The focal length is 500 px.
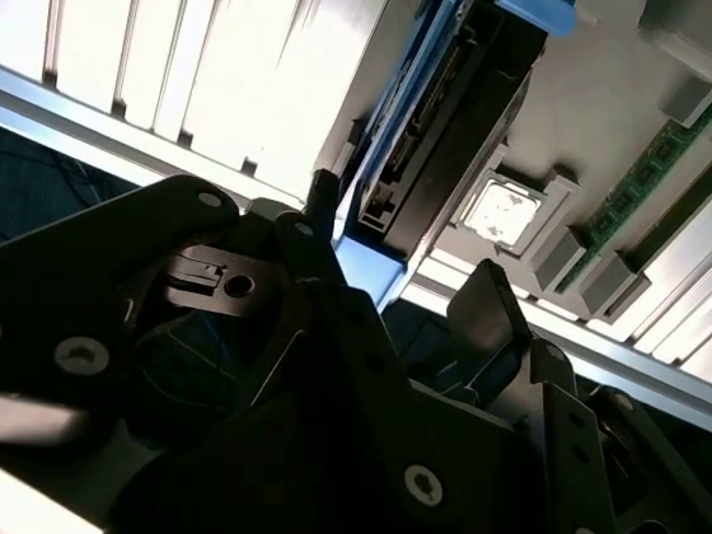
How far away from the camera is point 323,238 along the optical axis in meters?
0.116

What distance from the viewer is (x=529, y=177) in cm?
27.9

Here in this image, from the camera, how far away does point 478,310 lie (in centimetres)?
14.0

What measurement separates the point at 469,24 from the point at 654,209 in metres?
0.225

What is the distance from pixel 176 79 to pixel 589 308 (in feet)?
0.895

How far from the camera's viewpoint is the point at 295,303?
9.7 centimetres

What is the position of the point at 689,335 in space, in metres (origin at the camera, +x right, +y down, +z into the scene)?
(0.225, 0.046, 0.332)

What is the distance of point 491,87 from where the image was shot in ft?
0.392

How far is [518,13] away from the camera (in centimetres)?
10.4

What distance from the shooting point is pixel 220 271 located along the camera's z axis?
3.98 inches

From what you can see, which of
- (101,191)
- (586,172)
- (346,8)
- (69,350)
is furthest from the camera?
(101,191)

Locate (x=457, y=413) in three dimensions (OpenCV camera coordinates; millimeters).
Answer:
(18, 26, 88)

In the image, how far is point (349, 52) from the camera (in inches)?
10.32

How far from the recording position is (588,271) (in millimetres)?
306

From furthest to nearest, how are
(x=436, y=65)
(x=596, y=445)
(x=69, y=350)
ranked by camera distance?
(x=436, y=65)
(x=596, y=445)
(x=69, y=350)

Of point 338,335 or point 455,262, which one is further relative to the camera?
point 455,262

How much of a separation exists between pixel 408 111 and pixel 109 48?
215mm

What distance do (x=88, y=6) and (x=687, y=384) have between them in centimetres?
44.6

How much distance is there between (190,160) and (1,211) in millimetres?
1252

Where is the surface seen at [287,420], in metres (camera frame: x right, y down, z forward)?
(-0.010, 0.022, 0.073)

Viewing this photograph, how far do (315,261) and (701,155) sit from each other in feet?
0.848

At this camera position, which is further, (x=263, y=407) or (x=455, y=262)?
(x=455, y=262)

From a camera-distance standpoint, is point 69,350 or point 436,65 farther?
point 436,65
